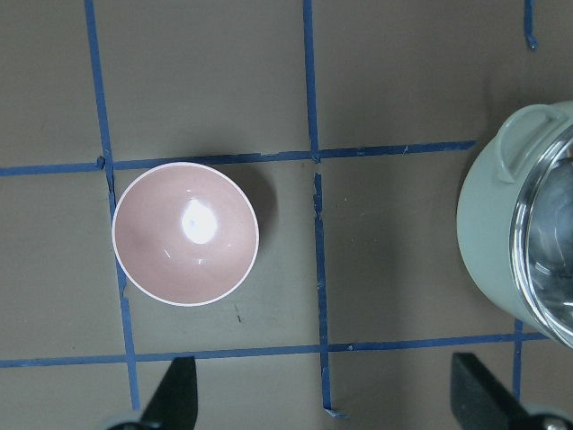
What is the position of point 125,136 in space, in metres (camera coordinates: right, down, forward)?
(-0.184, -0.090, 0.478)

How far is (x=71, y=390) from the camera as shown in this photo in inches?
20.55

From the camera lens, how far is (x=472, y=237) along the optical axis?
42.8 centimetres

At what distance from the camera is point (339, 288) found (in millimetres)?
502

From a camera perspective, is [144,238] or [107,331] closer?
[144,238]

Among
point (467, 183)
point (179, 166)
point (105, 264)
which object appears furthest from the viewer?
point (105, 264)

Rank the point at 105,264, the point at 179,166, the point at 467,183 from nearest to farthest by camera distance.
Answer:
the point at 179,166 → the point at 467,183 → the point at 105,264

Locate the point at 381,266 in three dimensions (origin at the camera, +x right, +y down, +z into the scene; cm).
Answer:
(11.4, 6.2, 49.8)

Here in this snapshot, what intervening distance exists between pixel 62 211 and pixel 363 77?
381 millimetres

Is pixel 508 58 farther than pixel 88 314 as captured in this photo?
No

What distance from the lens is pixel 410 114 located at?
47.3 cm

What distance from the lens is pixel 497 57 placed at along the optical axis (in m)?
0.464

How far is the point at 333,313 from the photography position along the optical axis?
0.507 metres

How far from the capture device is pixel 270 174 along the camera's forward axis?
1.586 ft

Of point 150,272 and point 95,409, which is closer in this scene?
point 150,272

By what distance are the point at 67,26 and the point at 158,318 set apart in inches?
13.74

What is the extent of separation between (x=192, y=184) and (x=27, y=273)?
9.23 inches

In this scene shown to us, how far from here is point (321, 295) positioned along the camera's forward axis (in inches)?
19.83

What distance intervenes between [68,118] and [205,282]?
243 millimetres

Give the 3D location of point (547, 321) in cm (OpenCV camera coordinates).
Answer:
(23.3, 9.5, 37.0)

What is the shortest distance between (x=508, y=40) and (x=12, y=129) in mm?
568

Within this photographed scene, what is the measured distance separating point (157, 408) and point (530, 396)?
1.838ft

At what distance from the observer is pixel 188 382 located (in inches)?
5.30
